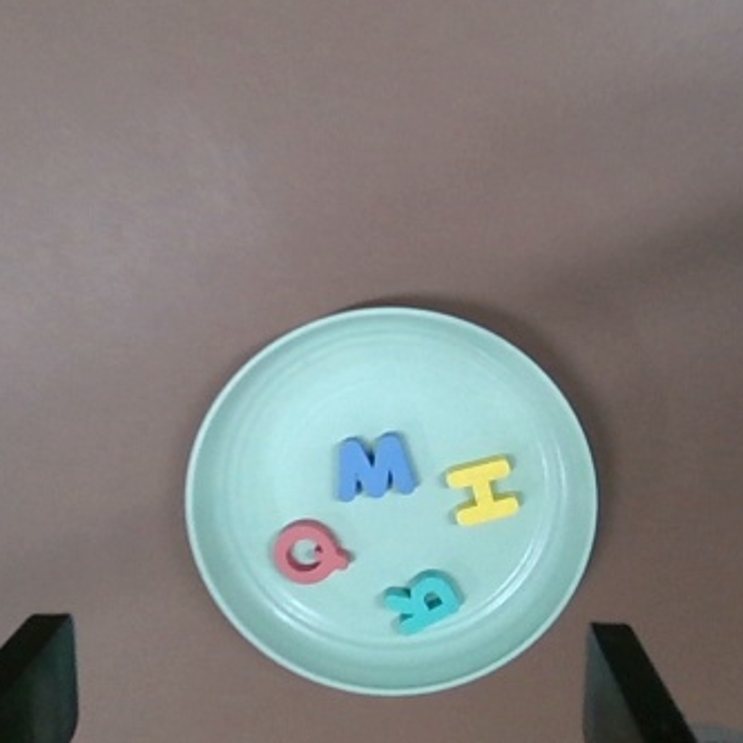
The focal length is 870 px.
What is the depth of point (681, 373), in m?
0.431
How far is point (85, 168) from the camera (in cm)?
41.7
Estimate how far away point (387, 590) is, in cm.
44.7
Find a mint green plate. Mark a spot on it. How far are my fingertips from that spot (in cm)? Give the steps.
Where the fingertips would meet: at (334, 664), depth ≈ 16.4 cm
Mint green plate: at (418, 373), depth ≈ 42.7 cm
Ahead = object depth - fingertip depth = 42.7 - 16.4 = 26.3 cm
Right of the fingertips ≈ 2.5 cm
Down from the fingertips ≈ -4.5 cm
Straight-line distance = sqrt(ahead^2 + right^2 + down^2) = sqrt(26.3^2 + 2.5^2 + (-4.5)^2) = 26.8 cm
